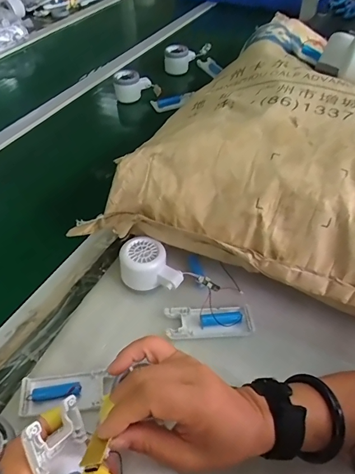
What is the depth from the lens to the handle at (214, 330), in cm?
45.0
